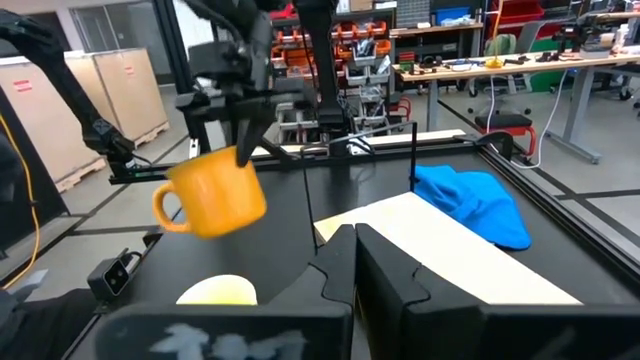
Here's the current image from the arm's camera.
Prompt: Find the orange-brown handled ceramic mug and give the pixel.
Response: (x=212, y=193)

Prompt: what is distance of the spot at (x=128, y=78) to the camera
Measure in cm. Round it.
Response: About 336 cm.

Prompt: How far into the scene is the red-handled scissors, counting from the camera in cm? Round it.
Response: The camera can't see the red-handled scissors from here.

